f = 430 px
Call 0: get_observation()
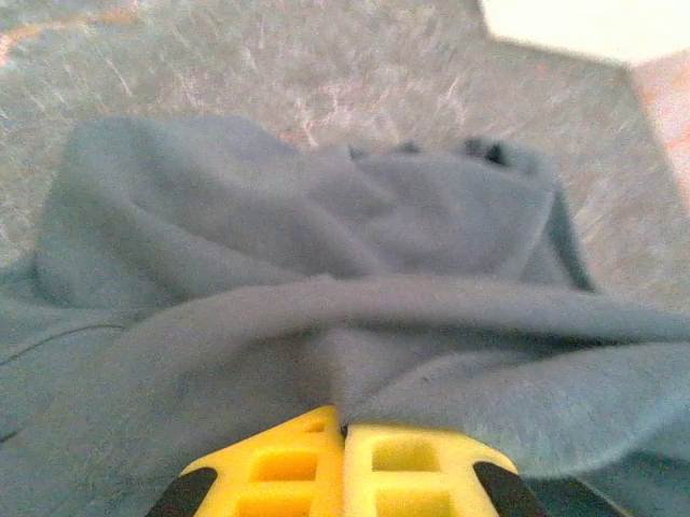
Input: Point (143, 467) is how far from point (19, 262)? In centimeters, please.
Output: 11.5 cm
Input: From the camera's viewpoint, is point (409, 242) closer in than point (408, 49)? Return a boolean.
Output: true
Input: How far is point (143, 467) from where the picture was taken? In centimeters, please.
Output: 11.9 cm
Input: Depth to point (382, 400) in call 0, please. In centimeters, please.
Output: 7.9 cm
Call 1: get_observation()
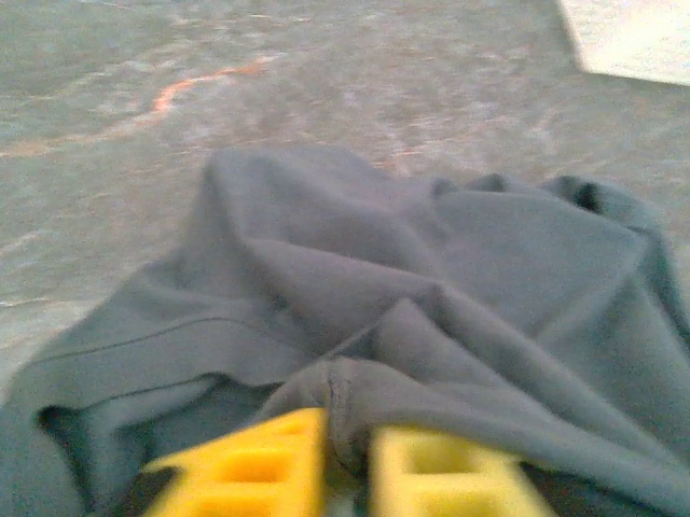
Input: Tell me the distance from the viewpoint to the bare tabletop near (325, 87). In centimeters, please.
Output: 30.0 cm
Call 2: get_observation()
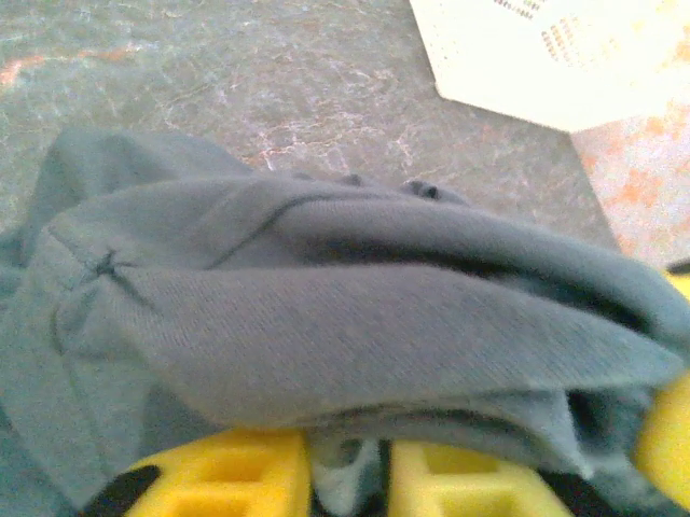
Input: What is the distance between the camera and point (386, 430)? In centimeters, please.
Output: 6.9 cm
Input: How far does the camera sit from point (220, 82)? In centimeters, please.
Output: 31.9 cm
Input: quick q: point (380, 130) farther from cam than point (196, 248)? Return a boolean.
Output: true
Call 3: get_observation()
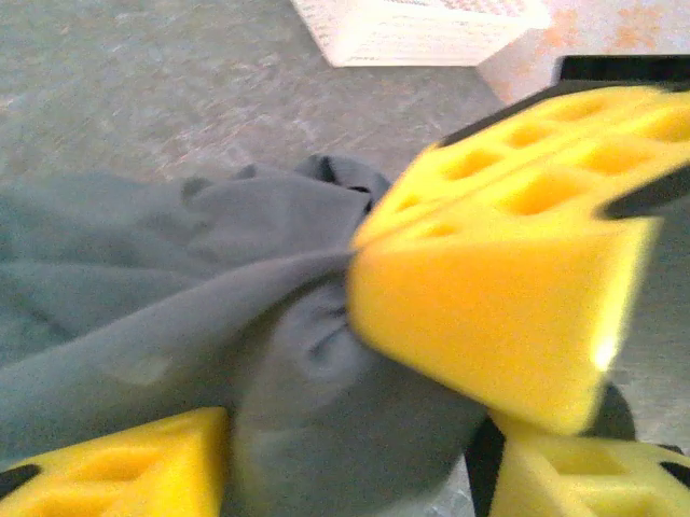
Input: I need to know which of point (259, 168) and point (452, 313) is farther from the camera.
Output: point (259, 168)
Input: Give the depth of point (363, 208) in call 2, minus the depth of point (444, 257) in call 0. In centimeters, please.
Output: -14.9 cm
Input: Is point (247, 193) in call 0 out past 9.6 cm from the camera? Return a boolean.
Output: true
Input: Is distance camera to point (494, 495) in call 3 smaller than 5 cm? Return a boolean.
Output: false
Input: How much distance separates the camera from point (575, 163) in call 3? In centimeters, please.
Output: 6.5 cm
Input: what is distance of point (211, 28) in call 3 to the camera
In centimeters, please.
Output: 42.5 cm
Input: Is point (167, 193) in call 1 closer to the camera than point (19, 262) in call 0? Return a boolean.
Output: false
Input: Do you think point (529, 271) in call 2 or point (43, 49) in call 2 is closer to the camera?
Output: point (529, 271) in call 2
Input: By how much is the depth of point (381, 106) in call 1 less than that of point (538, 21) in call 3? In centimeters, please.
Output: 22.1 cm
